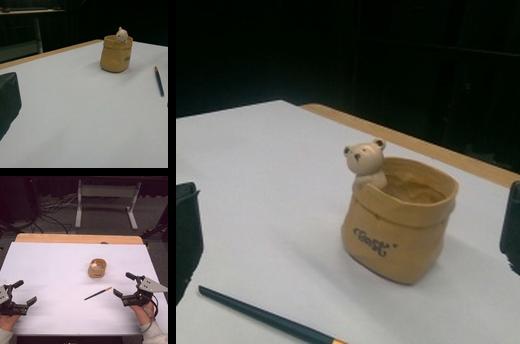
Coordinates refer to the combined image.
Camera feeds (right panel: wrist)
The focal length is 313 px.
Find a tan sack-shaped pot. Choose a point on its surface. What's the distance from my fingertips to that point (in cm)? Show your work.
Where the fingertips would meet: pixel (346, 190), depth ~ 11.2 cm
Tan sack-shaped pot: pixel (398, 219), depth ~ 21.8 cm
Forward = object depth - fingertip depth = 21.8 - 11.2 = 10.6 cm
Right of the fingertips ~ 4.5 cm
Down from the fingertips ~ 2.7 cm
Straight-line distance = sqrt(forward**2 + right**2 + down**2) = sqrt(10.6**2 + 4.5**2 + 2.7**2) = 11.8 cm
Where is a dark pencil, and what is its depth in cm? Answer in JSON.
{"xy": [265, 317], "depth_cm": 21.0}
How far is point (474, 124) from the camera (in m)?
1.938
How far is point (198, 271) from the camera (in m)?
0.253
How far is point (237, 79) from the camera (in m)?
1.242
